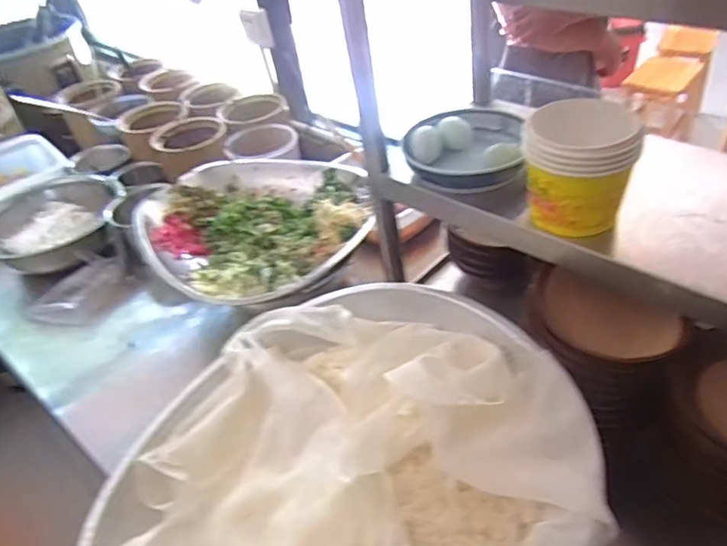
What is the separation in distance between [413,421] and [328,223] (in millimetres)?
508

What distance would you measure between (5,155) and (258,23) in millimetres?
810

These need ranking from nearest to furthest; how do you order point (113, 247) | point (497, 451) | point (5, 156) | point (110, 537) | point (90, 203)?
point (497, 451), point (110, 537), point (113, 247), point (90, 203), point (5, 156)

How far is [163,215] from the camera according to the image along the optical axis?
44.36 inches

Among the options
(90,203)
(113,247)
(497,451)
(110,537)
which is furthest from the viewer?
(90,203)

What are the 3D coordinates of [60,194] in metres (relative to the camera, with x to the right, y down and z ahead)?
(-0.717, -0.183, 1.414)

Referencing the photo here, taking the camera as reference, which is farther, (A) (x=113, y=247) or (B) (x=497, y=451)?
(A) (x=113, y=247)

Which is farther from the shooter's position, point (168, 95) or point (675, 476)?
point (168, 95)

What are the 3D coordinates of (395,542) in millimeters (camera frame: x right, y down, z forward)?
(32, 266, 534)

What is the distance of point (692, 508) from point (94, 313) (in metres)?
1.096

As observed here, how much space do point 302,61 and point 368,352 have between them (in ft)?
3.360

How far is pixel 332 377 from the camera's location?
0.726 m

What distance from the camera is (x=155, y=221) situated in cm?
111.5

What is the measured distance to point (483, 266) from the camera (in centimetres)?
101.4

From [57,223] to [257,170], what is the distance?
54.0cm

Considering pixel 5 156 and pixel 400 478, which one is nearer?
pixel 400 478

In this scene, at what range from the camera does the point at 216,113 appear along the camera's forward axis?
4.742 feet

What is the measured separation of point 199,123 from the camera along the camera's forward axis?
55.26 inches

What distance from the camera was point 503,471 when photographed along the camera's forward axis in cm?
55.7

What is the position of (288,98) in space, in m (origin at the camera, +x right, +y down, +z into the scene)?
(-0.197, -0.464, 1.555)

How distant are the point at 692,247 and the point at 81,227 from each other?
1.332 m

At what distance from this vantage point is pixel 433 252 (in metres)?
1.123

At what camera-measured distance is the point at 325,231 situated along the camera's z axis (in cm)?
101.9
